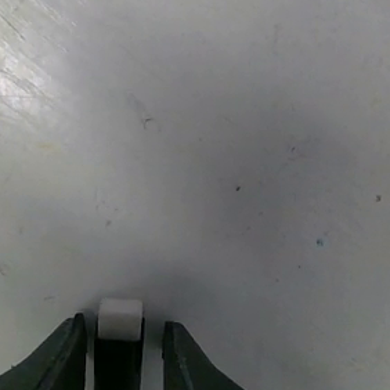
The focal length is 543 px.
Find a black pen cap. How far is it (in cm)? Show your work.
Position in the image: (118, 368)
Endpoints: (94, 363), (141, 366)
Size in pixels = sqrt((141 - 94)^2 + (366 - 363)^2) = 47 px
Actual size ≈ 1.3 cm
Distance = focal length * actual size / size in pixels = 543 * 1.3 / 47 = 15.0 cm
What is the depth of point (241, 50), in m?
0.116
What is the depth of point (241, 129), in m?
0.125
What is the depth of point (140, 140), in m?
0.126
